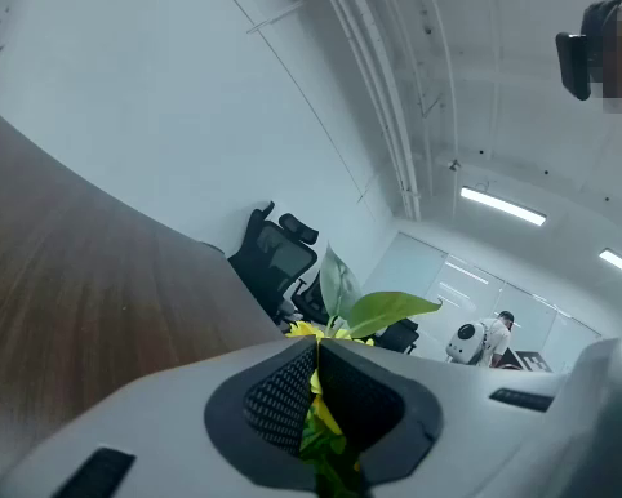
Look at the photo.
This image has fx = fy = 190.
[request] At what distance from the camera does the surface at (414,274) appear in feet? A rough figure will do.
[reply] The depth is 10 feet.
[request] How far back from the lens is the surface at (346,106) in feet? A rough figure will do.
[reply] It's about 6 feet away.
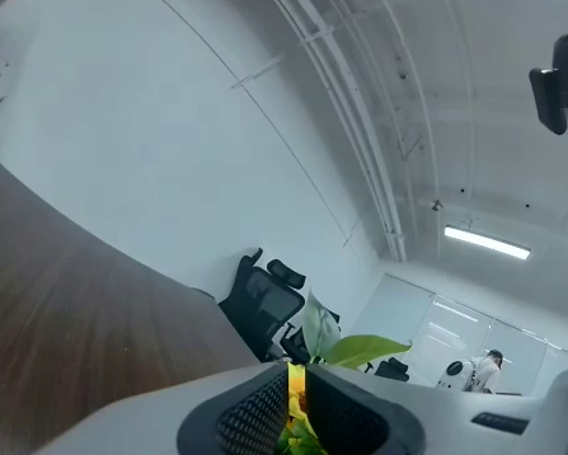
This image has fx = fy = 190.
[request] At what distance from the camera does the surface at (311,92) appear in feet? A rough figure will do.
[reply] The depth is 7 feet.
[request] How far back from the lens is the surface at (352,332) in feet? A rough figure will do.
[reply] It's about 10 feet away.
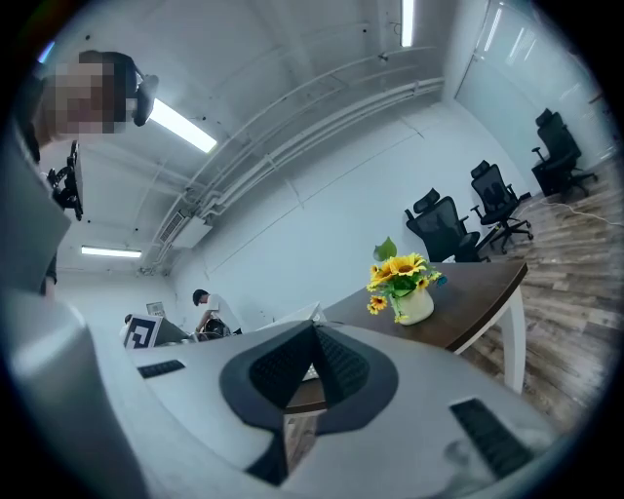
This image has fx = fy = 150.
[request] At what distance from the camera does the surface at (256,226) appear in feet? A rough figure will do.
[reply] The depth is 8 feet.
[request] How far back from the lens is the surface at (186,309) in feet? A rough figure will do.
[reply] It's about 10 feet away.
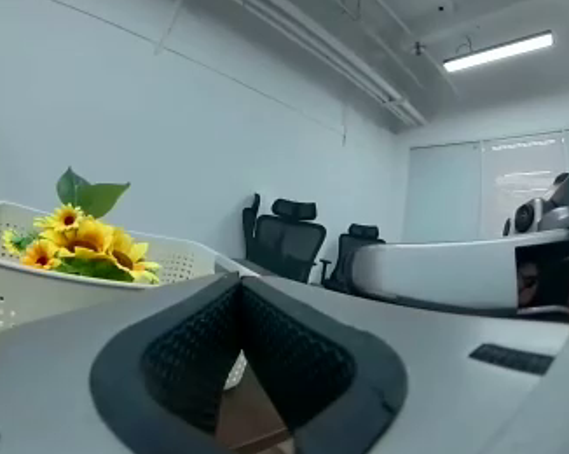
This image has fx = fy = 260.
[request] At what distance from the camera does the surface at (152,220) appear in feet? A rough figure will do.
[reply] The depth is 6 feet.
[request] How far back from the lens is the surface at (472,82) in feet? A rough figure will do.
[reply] It's about 10 feet away.
